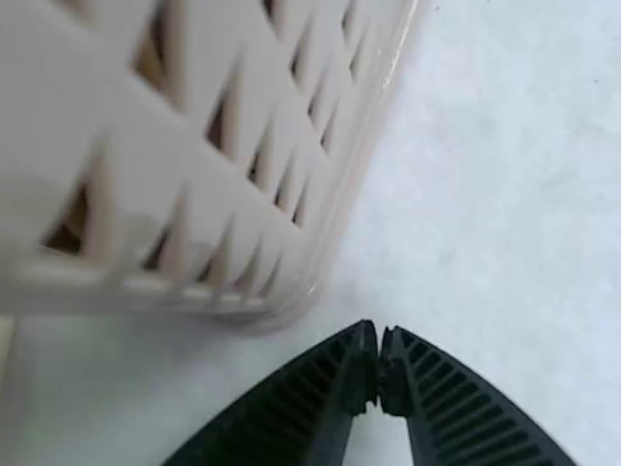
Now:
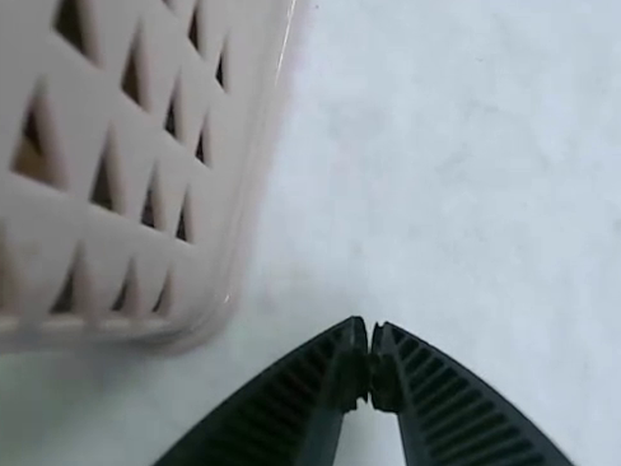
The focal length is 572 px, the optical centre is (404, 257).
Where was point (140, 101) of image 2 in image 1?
[296, 82]
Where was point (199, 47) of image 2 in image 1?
[346, 36]
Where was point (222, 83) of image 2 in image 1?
[352, 71]
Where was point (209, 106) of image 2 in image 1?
[338, 93]
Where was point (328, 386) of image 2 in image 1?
on the gripper
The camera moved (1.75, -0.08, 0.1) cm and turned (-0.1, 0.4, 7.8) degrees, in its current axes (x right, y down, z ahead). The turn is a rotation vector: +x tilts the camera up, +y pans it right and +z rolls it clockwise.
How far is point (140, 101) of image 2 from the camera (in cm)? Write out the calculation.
In image 1: (296, 82)
Lens distortion: small
Corrected for the turn = (296, 82) rotated by (0.1, -0.4, -7.8) degrees = (269, 97)
Disparity in x = 269 - 140 = 129 px
Pixels from centre = 269 - 404 = -135 px
Depth = (focal length · move right - pixels from centre · move ahead) / disparity = (572 · 1.75 - (-135) · 0.1) / 129 = (1001 - (-13.5)) / 129 = 1014.5 / 129 = 7.9 cm
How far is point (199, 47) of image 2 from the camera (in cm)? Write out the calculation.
In image 1: (346, 36)
Lens distortion: small
Corrected for the turn = (346, 36) rotated by (0.1, -0.4, -7.8) degrees = (312, 45)
Disparity in x = 312 - 199 = 113 px
Pixels from centre = 312 - 404 = -92 px
Depth = (focal length · move right - pixels from centre · move ahead) / disparity = (572 · 1.75 - (-92) · 0.1) / 113 = (1001 - (-9.2)) / 113 = 1010.2 / 113 = 8.9 cm
